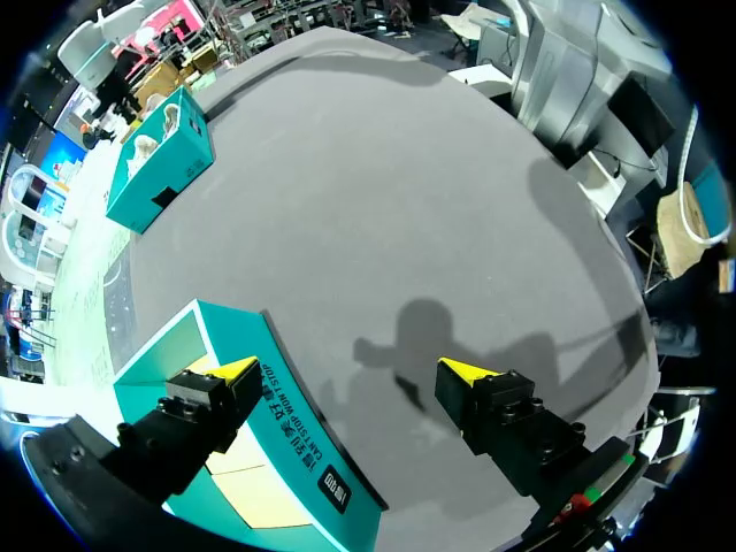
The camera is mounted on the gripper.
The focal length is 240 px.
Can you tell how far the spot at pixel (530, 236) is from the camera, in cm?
Somewhere near 30.7 cm.
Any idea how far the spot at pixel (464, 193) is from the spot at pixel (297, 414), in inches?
I'd say 15.4 in.
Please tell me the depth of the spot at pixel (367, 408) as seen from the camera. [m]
0.291 m from the camera.
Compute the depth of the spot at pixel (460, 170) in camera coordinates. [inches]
Its depth is about 13.8 in.
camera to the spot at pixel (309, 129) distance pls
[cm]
Estimated at 42.7 cm.
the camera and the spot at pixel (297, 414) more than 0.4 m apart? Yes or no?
No.
